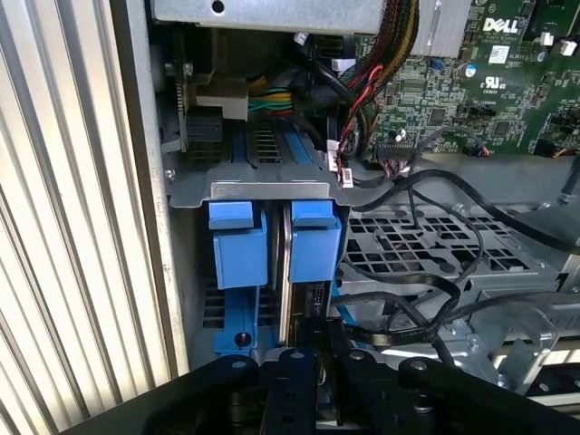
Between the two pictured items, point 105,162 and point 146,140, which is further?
point 105,162

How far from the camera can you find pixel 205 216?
0.496 ft

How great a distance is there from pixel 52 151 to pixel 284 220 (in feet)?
0.71

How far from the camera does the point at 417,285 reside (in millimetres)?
248

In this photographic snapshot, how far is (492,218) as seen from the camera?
1.081ft

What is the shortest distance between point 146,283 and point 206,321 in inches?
4.96

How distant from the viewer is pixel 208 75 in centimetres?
14.1

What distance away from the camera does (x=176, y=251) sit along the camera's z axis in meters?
0.13

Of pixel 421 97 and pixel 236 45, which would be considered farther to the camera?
pixel 421 97

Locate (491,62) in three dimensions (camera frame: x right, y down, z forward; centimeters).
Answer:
(15.0, -11.8, 26.4)

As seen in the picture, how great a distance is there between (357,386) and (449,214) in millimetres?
286

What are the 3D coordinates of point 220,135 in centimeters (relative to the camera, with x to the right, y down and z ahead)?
(-2.6, -3.3, 13.6)

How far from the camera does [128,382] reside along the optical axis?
14.65 inches

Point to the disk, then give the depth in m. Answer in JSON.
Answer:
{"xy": [314, 249], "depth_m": 0.149}

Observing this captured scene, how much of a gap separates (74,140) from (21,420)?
0.32 m

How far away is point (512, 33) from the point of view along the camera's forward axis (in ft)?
0.84

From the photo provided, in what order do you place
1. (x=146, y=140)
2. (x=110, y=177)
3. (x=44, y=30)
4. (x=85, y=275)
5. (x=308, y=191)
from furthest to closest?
(x=85, y=275) > (x=110, y=177) > (x=44, y=30) > (x=308, y=191) > (x=146, y=140)

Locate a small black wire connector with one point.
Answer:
(313,304)

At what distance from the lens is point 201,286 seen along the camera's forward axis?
0.813ft
